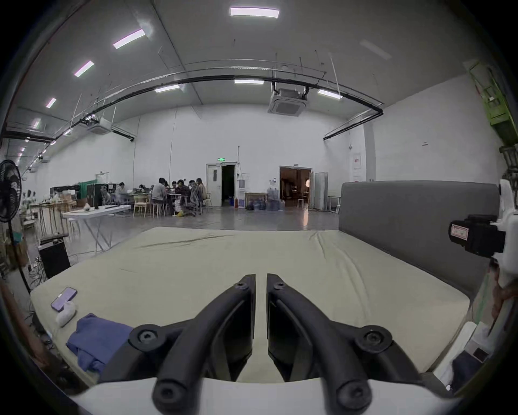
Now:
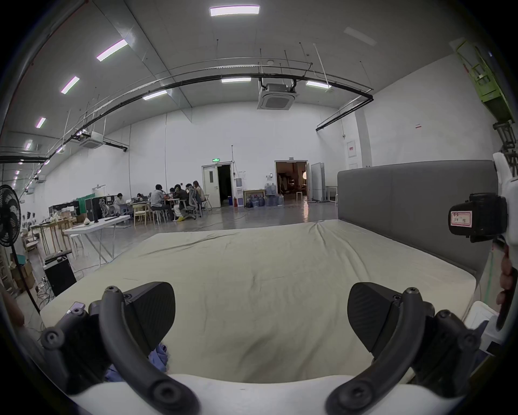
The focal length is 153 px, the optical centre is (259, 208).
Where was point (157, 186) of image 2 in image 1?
[160, 180]
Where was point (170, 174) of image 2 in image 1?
[174, 169]
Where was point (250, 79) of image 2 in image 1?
[263, 82]
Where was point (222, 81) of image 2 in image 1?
[235, 81]
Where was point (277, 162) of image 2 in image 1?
[281, 167]
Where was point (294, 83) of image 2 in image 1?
[306, 91]
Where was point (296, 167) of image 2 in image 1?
[300, 174]
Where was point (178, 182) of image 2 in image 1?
[182, 177]
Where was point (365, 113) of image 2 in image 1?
[373, 127]
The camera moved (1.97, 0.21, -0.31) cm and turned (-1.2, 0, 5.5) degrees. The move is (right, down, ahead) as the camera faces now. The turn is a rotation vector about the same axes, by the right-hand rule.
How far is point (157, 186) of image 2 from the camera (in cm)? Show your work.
Match in image 1: (160, 180)
Lens distortion: too large to triangulate
Depth ~ 436.5 cm
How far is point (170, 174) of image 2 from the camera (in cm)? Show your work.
Match in image 1: (174, 169)
Lens distortion: too large to triangulate
Depth ~ 651.6 cm
